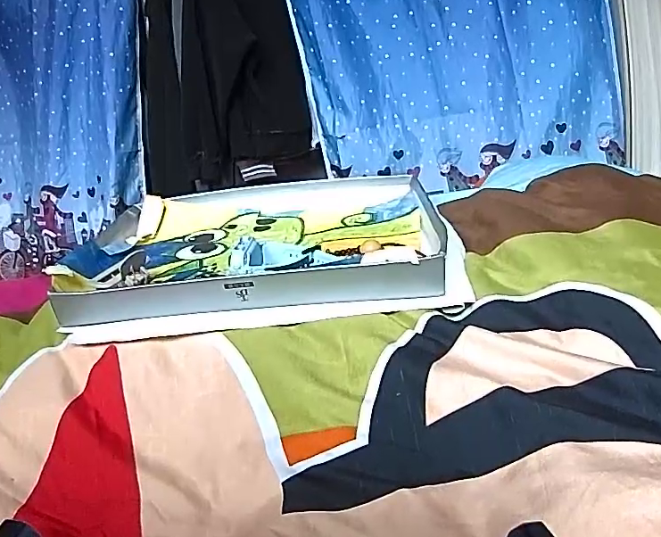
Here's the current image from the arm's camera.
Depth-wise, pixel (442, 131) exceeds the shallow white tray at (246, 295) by 26.6 in.
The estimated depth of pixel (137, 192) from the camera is 48.2 in.
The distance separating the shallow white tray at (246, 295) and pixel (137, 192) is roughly 35.6 in.
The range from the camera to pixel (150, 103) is 45.4 in.
